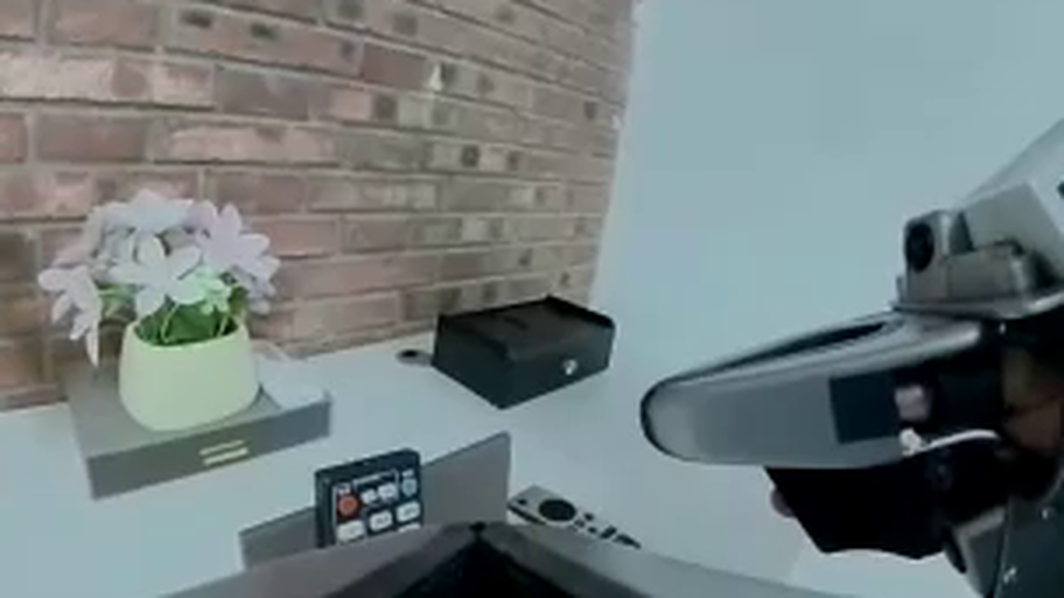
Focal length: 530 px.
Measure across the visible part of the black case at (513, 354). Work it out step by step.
True size ≈ 26.0 cm
Edges: (439, 368), (612, 337)
Size in pixels = √((612 - 439)² + (368 - 337)²) = 176 px
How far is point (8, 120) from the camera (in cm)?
39.5
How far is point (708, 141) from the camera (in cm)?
98.5
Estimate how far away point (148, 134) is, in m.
0.50
